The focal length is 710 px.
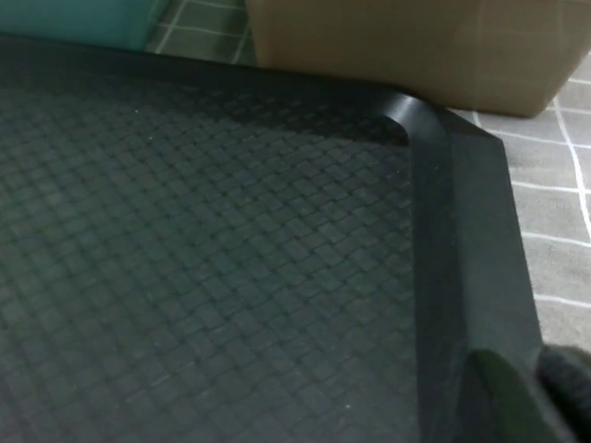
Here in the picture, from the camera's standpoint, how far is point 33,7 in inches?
15.33

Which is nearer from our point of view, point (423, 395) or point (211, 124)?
point (423, 395)

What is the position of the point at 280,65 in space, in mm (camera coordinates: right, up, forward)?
(-9, 89, 404)

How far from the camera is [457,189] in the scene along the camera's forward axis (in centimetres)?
30.8

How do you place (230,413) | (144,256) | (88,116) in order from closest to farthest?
(230,413) < (144,256) < (88,116)

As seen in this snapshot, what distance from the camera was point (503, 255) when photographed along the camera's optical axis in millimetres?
279

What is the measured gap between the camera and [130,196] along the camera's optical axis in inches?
12.88

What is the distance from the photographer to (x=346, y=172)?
1.166 ft

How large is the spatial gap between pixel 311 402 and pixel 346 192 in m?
0.121

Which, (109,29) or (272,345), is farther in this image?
(109,29)

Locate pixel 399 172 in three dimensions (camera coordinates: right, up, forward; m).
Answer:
(0.052, 0.025, 0.359)

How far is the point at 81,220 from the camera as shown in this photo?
313 millimetres

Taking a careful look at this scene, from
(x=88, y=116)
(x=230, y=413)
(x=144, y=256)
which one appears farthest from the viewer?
(x=88, y=116)

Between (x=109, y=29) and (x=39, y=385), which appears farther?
(x=109, y=29)

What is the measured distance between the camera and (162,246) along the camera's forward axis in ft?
1.002

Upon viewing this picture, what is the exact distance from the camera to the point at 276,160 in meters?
0.357

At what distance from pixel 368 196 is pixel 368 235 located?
27 mm

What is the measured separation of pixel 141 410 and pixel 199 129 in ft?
0.558

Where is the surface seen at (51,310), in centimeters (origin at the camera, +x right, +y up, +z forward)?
(-9.5, -3.5, 27.4)

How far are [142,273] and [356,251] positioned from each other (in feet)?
0.306

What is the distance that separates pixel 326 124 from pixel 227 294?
0.134 meters

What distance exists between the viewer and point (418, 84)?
0.400 m

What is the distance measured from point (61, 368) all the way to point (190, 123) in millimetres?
162
